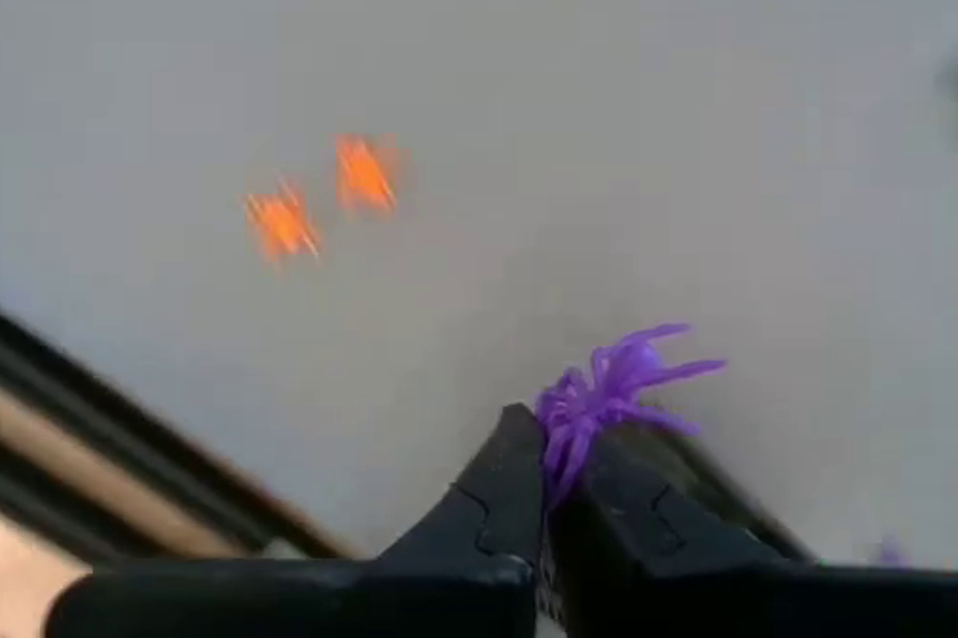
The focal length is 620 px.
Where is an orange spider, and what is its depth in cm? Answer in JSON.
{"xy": [277, 217], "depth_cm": 24.9}
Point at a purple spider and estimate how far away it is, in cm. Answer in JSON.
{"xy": [577, 426], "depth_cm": 9.3}
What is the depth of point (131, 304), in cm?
25.2
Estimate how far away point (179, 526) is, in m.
0.27
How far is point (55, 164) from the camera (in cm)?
23.1
